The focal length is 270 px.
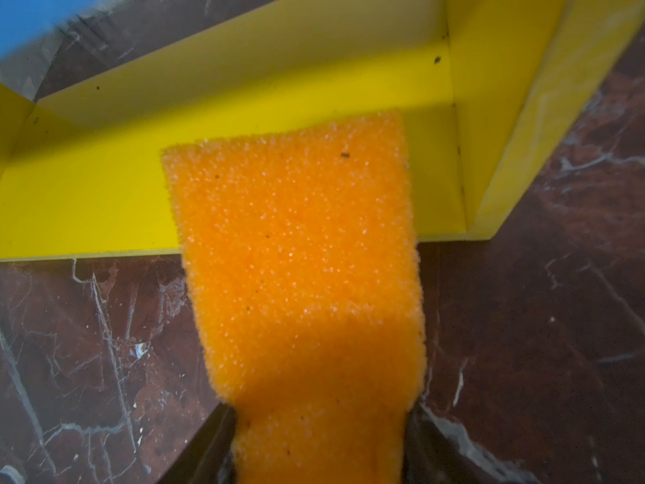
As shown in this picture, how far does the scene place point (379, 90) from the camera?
16.3cm

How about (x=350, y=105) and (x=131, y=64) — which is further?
(x=131, y=64)

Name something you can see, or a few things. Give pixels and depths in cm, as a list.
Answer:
- orange sponge [298, 251]: 7.8 cm

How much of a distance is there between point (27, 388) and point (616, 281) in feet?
1.294

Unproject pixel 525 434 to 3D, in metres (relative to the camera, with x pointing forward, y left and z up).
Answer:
(0.111, -0.082, -0.073)

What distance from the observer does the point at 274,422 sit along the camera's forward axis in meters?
0.079

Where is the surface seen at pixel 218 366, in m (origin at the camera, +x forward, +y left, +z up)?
(0.081, 0.031, -0.035)

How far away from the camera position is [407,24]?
0.168 m

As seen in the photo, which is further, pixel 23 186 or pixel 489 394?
pixel 23 186

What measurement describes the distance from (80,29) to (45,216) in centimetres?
32.1

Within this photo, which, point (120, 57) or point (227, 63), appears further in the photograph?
point (120, 57)

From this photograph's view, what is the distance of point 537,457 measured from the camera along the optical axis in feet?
0.356

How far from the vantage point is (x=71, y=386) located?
0.661 feet

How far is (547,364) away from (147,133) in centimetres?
31.1

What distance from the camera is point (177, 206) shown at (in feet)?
0.256

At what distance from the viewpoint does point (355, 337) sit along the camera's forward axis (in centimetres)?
7.8

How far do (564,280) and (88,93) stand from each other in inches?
17.38

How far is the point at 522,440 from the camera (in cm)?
11.1
